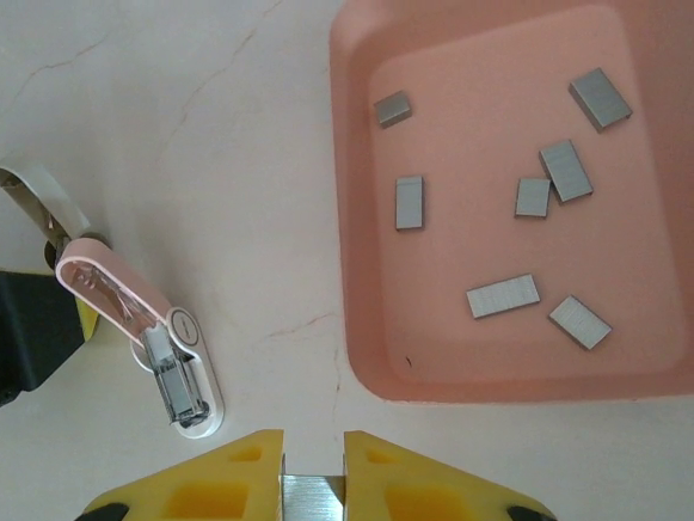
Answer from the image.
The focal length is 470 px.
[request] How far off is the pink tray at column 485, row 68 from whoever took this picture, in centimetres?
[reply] 22.3 centimetres.
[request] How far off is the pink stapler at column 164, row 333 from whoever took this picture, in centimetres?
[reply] 23.9 centimetres.
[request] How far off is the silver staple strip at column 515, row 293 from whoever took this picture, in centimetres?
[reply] 19.4 centimetres.
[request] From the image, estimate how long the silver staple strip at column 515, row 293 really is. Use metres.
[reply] 0.026 metres.
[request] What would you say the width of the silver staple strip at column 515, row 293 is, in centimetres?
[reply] 1.2 centimetres.
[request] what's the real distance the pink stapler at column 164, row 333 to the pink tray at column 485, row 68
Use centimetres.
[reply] 20.4 centimetres.
